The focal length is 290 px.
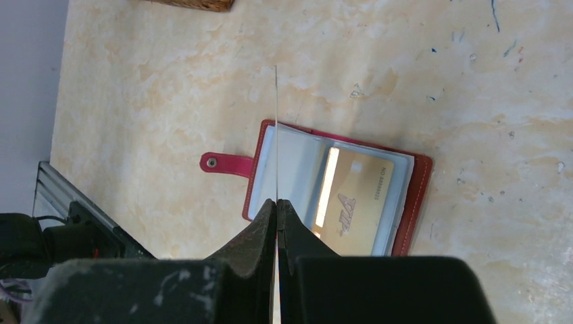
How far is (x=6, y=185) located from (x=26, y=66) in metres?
0.26

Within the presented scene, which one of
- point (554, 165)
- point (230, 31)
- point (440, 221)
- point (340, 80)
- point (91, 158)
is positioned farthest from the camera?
point (91, 158)

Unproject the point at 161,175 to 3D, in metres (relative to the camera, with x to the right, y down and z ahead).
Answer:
(-0.170, 0.015, 0.393)

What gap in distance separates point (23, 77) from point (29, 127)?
0.11 m

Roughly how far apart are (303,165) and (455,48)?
5.66 inches

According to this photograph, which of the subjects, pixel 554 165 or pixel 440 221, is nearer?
pixel 554 165

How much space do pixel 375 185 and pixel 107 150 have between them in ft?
1.48

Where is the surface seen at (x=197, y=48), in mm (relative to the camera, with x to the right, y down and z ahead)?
(-108, -140, 353)

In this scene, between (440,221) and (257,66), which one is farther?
(257,66)

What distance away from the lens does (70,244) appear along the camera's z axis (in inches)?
17.46

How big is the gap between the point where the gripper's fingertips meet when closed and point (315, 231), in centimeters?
11.1

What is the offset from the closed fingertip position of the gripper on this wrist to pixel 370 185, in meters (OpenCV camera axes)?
(0.067, -0.004, 0.072)

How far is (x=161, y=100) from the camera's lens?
1.293ft

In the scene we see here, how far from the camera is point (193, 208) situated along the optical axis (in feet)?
1.17

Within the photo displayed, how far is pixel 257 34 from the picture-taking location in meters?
0.30

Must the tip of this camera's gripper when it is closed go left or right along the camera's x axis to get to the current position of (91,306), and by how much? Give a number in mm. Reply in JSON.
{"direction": "left", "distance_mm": 17}

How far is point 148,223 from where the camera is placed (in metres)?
0.41

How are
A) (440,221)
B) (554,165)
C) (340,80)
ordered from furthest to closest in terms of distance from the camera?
(340,80) > (440,221) > (554,165)

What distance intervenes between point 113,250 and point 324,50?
16.77 inches

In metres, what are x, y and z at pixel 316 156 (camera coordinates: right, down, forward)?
(0.026, -0.007, 0.251)

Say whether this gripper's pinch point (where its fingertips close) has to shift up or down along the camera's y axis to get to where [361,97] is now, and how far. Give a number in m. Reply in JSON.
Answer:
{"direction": "up", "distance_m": 0.074}

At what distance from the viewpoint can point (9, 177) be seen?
631 mm

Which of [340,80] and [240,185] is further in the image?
[240,185]

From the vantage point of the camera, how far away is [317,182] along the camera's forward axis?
24.9 centimetres

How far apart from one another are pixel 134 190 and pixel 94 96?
0.21 meters

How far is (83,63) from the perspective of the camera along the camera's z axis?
1.759ft

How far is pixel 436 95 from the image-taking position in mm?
206
